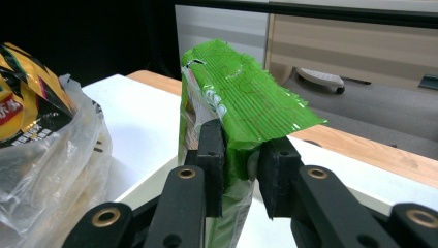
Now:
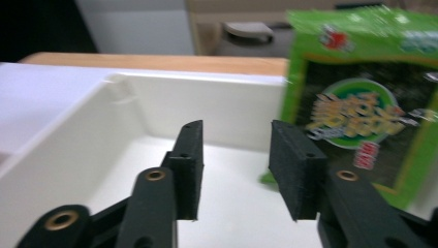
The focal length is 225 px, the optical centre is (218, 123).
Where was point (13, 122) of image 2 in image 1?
[117, 130]
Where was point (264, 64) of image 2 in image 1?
[333, 136]
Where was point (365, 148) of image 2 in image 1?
out of view
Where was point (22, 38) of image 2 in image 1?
[125, 45]
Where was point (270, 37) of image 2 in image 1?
[339, 88]
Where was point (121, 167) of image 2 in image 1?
hidden
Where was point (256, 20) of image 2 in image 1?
[331, 71]
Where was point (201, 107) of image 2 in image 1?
hidden
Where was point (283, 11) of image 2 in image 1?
[361, 70]
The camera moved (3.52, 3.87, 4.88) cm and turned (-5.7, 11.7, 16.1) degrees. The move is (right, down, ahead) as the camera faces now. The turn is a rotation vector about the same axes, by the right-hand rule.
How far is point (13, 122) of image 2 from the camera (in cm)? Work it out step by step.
In image 1: (117, 130)
Lens distortion: small
Without the rotation = (117, 130) rotated by (5.7, -11.7, -16.1) degrees = (60, 145)
Disparity in x = 60 − 13 = 47 px
Pixels from centre = 60 − 218 = -158 px
Depth = (focal length × move right − pixels from centre × move ahead) / disparity = (225 × 3.52 − (-158) × 4.88) / 47 = (792 − (-771.04)) / 47 = 1563.04 / 47 = 33.3 cm
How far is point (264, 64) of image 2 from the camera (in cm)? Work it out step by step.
In image 1: (333, 136)
Lens distortion: small
Without the rotation = (333, 136) rotated by (5.7, -11.7, -16.1) degrees = (277, 90)
Disparity in y = 90 − 64 = 26 px
Pixels from centre = 90 − 123 = -33 px
Depth = (focal length × move down − pixels from centre × move ahead) / disparity = (225 × 3.87 − (-33) × 4.88) / 26 = (870.75 − (-161.04)) / 26 = 1031.79 / 26 = 39.7 cm
